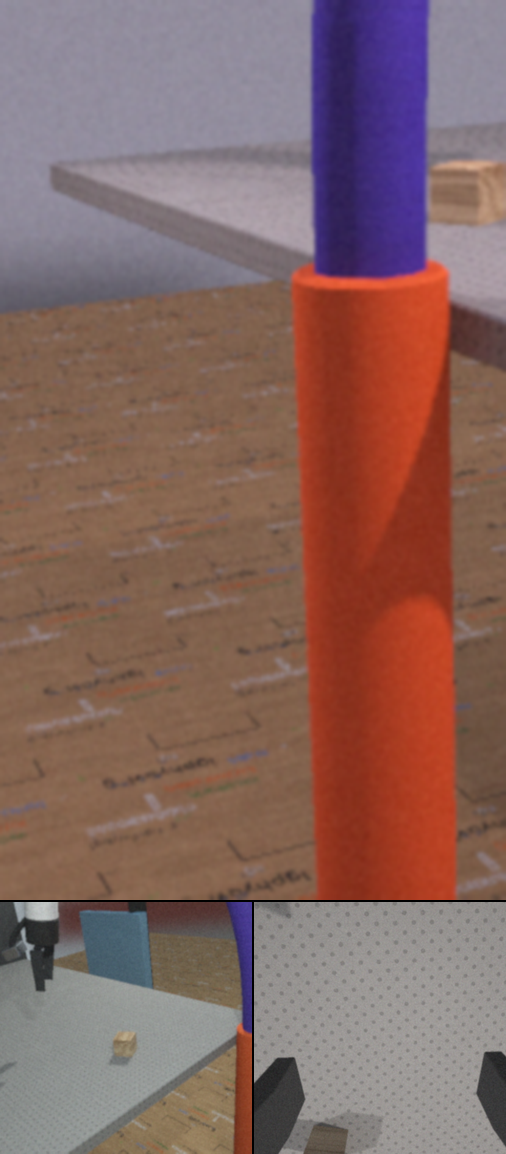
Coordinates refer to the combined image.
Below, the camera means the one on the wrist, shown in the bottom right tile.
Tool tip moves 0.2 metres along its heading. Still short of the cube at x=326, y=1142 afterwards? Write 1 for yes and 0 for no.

0

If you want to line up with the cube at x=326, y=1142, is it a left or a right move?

left

